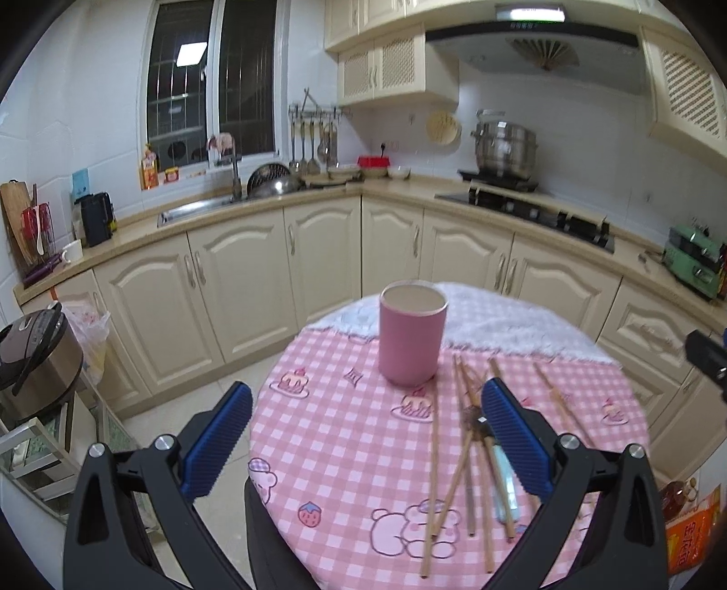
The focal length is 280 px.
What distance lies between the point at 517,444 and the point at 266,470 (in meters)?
0.25

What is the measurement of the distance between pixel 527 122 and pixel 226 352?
1.89 m

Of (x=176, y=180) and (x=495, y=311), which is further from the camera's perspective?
(x=176, y=180)

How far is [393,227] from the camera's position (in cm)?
126.9

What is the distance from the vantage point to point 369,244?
1442 millimetres

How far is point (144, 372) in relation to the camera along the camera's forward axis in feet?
3.06

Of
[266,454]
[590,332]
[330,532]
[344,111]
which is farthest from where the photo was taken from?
[344,111]

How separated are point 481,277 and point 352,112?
1525mm

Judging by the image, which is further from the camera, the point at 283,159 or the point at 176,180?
the point at 283,159

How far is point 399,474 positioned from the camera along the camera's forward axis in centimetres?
23.8

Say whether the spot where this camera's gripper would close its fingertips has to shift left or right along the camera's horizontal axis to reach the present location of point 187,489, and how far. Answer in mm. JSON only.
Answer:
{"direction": "left", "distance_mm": 50}

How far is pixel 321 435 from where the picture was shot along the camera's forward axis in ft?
0.92

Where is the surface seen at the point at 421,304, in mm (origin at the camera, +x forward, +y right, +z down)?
(355, 71, 1)

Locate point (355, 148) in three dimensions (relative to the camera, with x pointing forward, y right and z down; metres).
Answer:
(1.826, -0.082, -1.142)

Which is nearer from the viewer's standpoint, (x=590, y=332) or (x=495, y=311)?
(x=495, y=311)

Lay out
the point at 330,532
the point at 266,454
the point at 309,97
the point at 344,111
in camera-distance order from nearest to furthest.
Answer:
the point at 330,532
the point at 266,454
the point at 309,97
the point at 344,111

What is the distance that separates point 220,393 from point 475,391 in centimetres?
122.6

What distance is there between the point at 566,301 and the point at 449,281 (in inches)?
19.84

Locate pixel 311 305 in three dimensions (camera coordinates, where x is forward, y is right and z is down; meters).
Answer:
(1.449, -0.284, 0.009)

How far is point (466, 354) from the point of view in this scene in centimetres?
39.3

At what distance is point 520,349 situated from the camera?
0.39 m

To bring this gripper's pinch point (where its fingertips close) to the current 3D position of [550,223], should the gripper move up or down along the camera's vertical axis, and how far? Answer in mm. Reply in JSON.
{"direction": "up", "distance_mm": 329}

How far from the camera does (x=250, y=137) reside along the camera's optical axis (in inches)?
55.67

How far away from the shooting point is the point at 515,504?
0.623 feet

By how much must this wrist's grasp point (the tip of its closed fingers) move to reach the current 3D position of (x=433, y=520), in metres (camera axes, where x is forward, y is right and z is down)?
(0.059, 0.061, 0.159)

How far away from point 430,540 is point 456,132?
67.82 inches

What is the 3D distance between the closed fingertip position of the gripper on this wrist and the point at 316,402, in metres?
0.22
